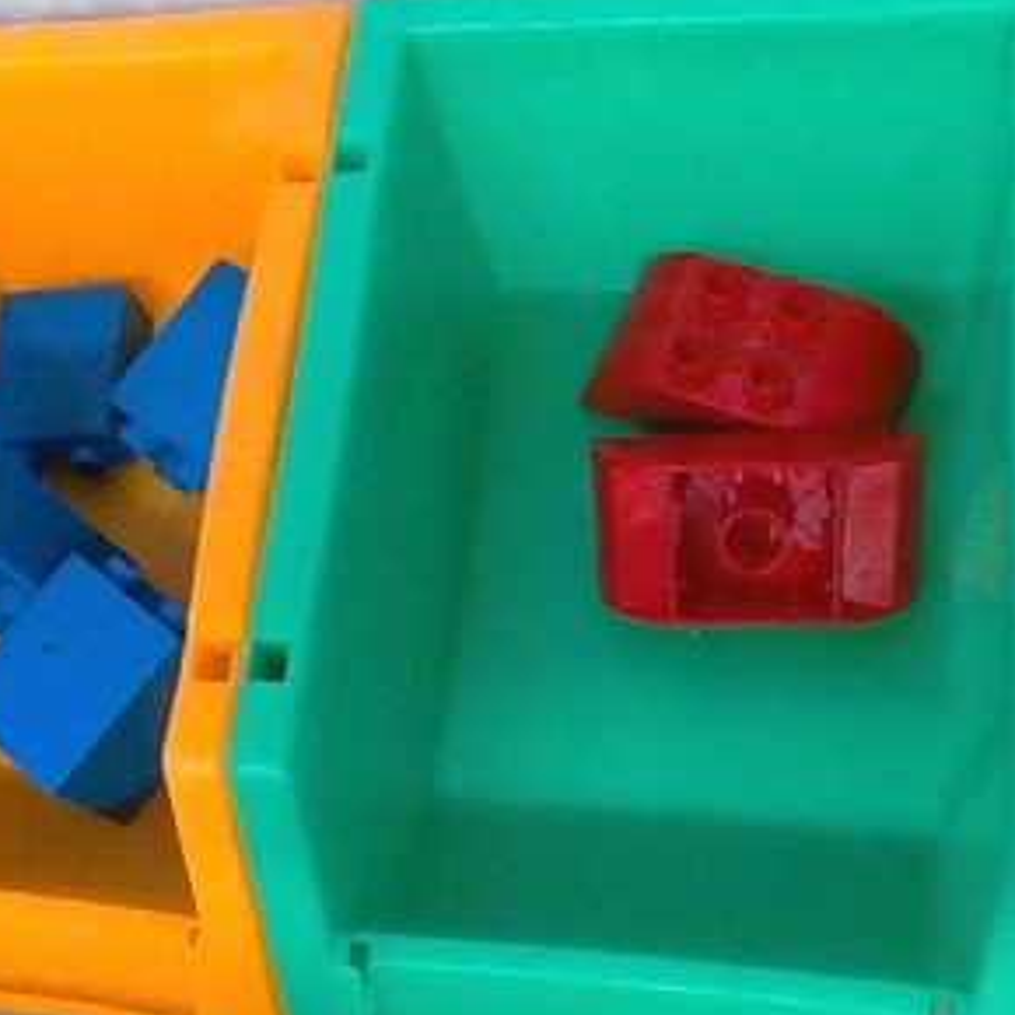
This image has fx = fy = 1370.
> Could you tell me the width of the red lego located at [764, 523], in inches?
1.4
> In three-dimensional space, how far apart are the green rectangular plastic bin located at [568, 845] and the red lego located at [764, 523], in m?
0.072
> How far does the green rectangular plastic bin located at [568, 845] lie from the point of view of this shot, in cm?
26.6
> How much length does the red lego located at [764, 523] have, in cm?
5.8
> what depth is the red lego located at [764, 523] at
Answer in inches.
9.8
